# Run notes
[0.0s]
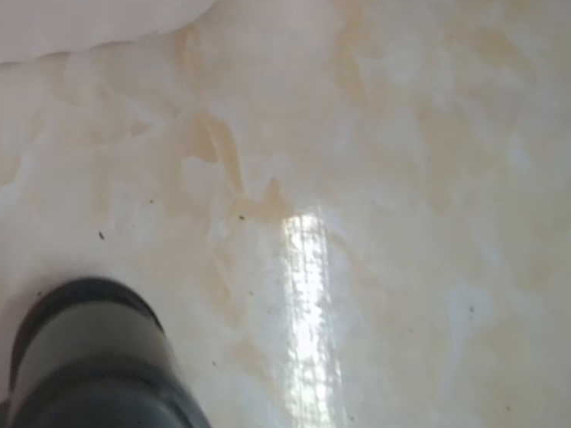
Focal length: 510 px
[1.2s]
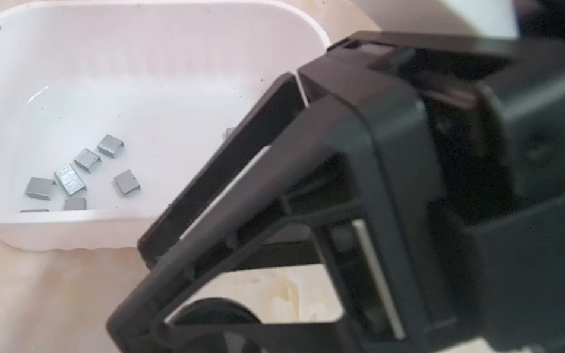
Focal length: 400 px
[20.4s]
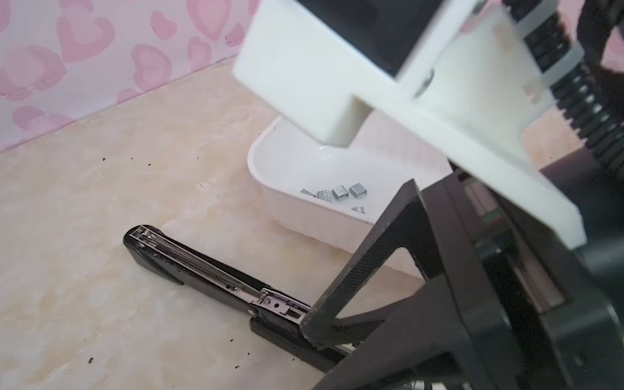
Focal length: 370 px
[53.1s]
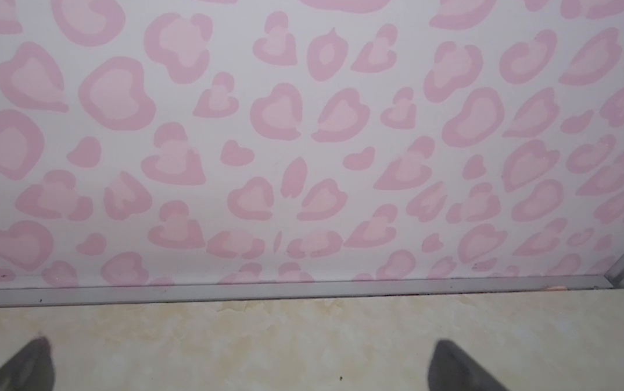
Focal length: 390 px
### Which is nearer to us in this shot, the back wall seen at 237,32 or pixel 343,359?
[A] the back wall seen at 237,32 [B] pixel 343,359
[A]

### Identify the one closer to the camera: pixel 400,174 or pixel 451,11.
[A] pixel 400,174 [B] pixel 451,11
[B]

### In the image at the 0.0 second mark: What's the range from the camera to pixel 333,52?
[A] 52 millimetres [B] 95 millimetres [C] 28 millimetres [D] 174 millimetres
[D]

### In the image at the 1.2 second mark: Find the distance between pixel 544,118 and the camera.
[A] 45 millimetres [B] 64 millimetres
[B]

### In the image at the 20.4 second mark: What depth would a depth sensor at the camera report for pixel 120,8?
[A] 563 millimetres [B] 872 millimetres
[A]

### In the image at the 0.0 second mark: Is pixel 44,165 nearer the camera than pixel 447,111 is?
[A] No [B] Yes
[B]

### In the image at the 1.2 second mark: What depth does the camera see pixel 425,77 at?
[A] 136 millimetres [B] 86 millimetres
[B]

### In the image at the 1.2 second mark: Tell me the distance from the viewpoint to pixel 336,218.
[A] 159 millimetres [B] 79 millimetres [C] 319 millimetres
[B]

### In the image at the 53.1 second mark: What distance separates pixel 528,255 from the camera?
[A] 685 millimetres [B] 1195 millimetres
[A]

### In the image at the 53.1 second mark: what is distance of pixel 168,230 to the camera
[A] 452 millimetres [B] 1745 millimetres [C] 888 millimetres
[A]

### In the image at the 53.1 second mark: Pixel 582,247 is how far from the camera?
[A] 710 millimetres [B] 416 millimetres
[A]

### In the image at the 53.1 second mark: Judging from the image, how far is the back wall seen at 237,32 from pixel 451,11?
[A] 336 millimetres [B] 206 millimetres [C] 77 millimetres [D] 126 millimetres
[B]

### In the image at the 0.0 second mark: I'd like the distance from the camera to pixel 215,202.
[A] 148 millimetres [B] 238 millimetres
[A]

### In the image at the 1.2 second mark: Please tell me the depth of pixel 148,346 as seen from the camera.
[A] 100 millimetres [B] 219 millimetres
[A]

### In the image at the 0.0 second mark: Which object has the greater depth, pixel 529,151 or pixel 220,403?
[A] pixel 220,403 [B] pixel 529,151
[B]

